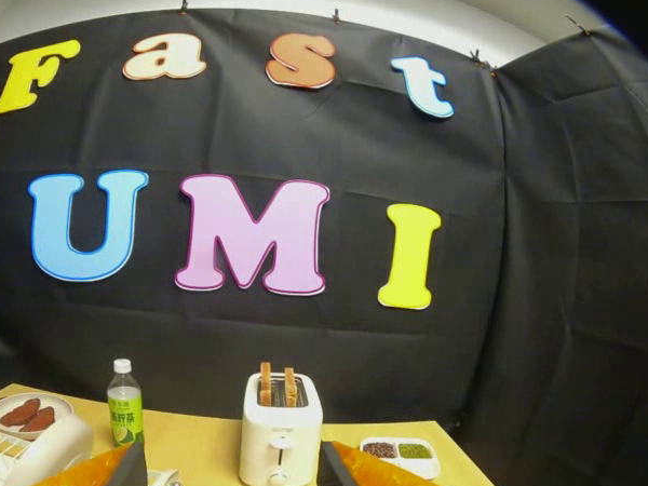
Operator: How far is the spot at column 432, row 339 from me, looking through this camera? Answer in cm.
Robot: 90.1 centimetres
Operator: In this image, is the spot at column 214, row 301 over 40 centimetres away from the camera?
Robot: Yep
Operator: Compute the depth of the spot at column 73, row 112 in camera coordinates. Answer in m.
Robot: 0.738 metres
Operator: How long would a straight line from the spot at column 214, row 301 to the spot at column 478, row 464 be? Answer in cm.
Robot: 97.9 centimetres
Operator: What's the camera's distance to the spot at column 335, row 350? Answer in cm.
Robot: 83.3 centimetres
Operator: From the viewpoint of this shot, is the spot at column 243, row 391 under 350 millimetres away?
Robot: Nope
